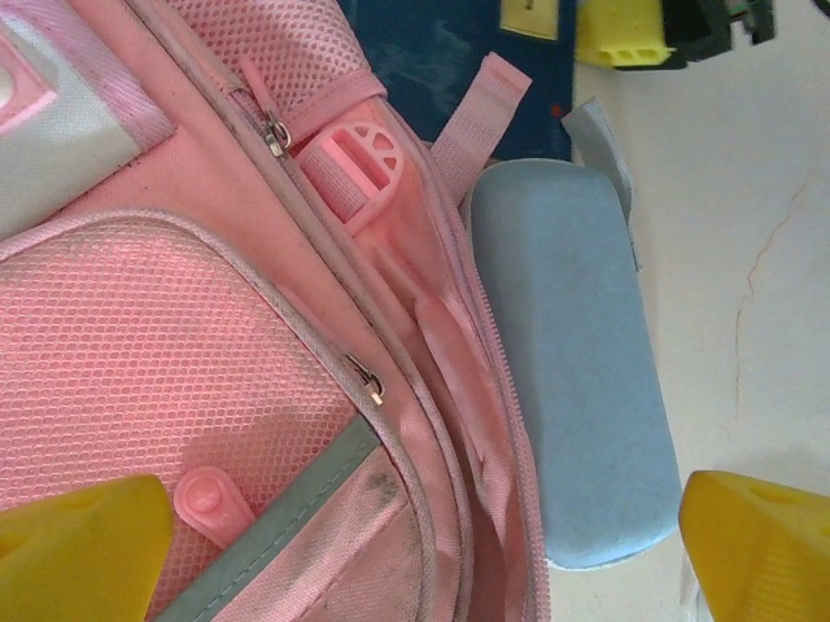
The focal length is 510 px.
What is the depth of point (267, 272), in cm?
15.5
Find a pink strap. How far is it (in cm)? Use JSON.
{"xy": [464, 145], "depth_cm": 24.9}
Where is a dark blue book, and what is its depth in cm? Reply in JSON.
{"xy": [428, 46], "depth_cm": 25.6}
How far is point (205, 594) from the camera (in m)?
0.12
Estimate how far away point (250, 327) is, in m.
0.14
